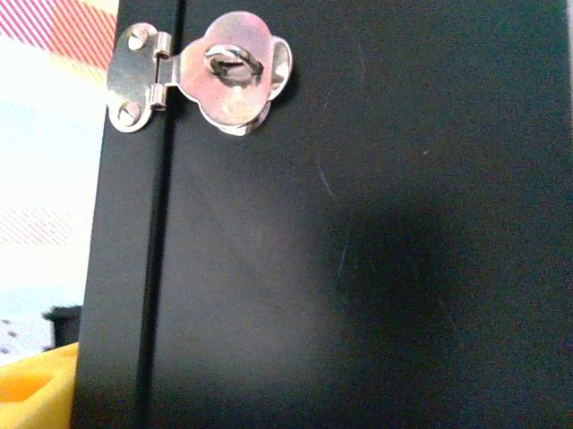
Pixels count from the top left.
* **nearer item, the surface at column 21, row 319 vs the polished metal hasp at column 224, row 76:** the polished metal hasp at column 224, row 76
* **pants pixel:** no pants in this image
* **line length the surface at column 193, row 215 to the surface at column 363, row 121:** 3.7 cm
